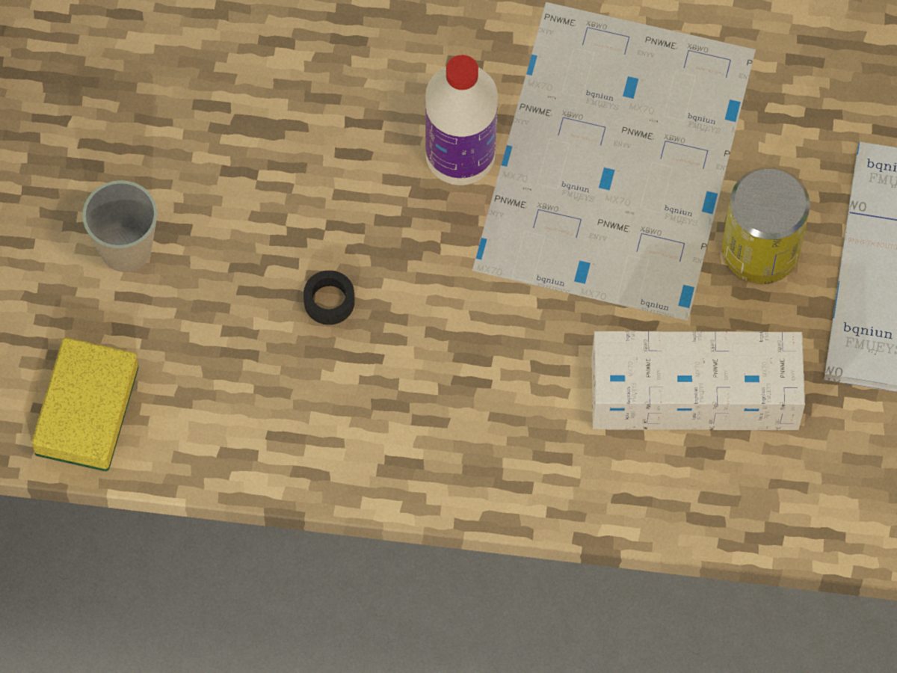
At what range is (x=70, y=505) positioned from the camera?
13.662ft

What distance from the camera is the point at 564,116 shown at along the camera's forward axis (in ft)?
12.029

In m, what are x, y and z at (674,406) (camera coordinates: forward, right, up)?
(3.485, 0.208, -0.064)

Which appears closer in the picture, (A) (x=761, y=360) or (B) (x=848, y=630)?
(A) (x=761, y=360)

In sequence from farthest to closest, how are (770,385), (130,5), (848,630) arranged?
(848,630)
(130,5)
(770,385)

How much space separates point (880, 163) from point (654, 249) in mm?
233

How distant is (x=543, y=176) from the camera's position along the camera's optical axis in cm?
364.1

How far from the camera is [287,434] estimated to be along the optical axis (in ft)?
11.596

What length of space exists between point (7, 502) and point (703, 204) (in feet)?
3.127

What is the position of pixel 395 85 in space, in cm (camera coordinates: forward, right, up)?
(367.9, -5.1, 24.3)

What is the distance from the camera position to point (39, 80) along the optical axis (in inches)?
144.81

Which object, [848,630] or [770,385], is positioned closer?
[770,385]

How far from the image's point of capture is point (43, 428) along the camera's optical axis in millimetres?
3501

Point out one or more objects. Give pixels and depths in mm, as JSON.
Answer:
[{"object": "sponge", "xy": [85, 404], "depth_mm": 3511}]

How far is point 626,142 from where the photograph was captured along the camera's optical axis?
11.994ft

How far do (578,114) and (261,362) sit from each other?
1.308 feet

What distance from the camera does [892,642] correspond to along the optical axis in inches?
161.73

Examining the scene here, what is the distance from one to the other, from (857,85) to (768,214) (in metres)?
0.242
